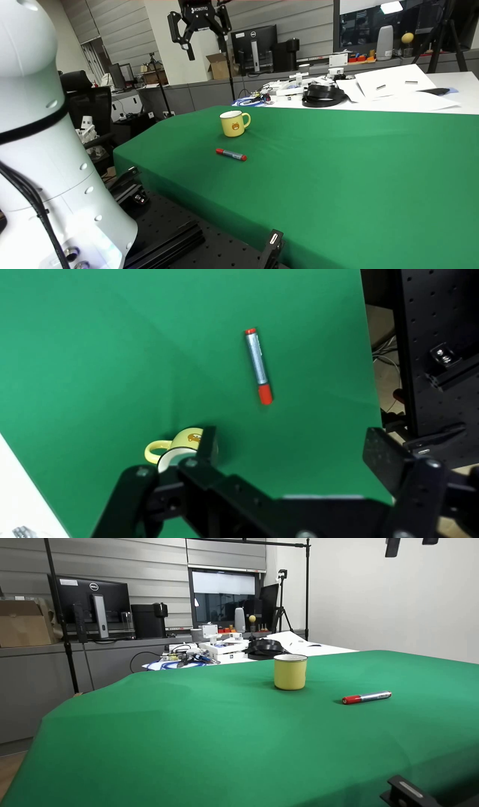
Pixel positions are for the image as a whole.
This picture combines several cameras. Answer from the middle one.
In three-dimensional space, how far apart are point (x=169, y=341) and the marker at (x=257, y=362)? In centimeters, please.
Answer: Roughly 14.9 centimeters in a straight line.
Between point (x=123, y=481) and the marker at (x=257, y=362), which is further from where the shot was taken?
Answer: The more distant is the marker at (x=257, y=362).
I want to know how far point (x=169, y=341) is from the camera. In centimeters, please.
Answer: Close to 45.3 centimeters.
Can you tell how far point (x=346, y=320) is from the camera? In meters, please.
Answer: Roughly 0.427 meters from the viewpoint.
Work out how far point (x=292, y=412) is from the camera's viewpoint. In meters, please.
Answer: Point (x=292, y=412) sits about 0.485 meters away.
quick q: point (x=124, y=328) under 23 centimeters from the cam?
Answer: No
